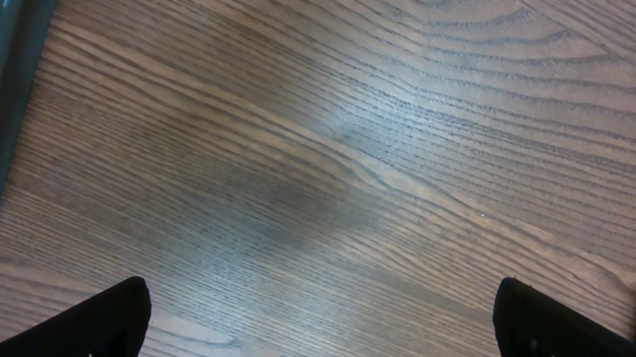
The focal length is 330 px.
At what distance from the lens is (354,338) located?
24.5 centimetres

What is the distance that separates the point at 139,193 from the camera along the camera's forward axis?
8.51 inches

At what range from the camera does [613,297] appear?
0.24m

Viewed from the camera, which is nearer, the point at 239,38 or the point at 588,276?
the point at 239,38

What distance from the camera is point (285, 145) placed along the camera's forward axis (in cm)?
21.3

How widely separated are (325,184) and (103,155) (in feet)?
0.47

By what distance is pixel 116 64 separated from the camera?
199mm

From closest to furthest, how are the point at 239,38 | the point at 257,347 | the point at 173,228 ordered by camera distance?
1. the point at 239,38
2. the point at 173,228
3. the point at 257,347

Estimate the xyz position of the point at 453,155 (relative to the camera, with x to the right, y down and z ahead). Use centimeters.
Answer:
(9.0, -1.5, 21.8)

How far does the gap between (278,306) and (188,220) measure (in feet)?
0.29

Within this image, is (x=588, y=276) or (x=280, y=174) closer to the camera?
(x=280, y=174)

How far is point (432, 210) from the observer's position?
22.6cm

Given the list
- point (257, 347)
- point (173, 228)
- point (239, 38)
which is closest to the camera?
point (239, 38)

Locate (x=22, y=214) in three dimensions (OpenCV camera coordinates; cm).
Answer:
(-19.7, 2.4, 21.7)

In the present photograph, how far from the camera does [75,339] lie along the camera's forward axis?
0.07 meters

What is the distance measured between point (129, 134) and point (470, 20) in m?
0.22

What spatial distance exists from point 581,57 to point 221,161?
0.784 ft

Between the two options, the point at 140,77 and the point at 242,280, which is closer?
the point at 140,77

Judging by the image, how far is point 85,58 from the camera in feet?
0.65

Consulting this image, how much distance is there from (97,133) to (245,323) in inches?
6.43

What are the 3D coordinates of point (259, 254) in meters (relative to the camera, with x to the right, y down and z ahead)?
(-0.041, 0.052, 0.228)

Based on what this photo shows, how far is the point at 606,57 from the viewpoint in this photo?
20.8 cm

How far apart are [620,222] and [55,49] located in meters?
0.39
